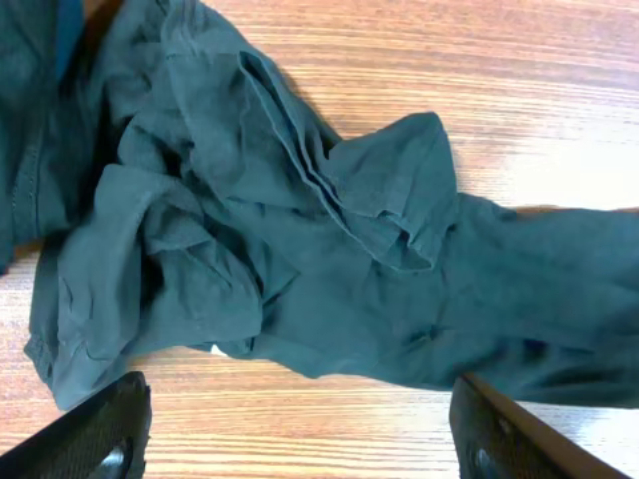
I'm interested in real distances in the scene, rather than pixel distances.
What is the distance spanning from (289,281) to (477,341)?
0.14m

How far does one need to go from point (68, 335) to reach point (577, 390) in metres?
0.35

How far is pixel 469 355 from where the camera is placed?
31.9 cm

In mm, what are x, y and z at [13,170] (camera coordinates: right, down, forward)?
(-141, -32, 193)

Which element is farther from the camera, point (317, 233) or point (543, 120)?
point (543, 120)

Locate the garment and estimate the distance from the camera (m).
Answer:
[317,253], 0.293 m

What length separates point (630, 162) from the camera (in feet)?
1.09

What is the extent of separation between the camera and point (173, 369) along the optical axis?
302 millimetres

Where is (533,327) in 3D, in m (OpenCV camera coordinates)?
(0.158, 0.066, 0.324)

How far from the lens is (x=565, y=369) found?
0.33 metres

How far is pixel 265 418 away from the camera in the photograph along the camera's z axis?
1.037ft

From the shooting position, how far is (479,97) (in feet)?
1.01

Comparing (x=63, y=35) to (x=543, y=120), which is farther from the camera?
(x=543, y=120)

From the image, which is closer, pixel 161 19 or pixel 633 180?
pixel 161 19

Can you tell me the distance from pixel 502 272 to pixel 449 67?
15.2cm

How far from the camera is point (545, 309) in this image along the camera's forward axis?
32.5cm

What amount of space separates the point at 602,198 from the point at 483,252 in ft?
0.34

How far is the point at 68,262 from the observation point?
0.22 meters
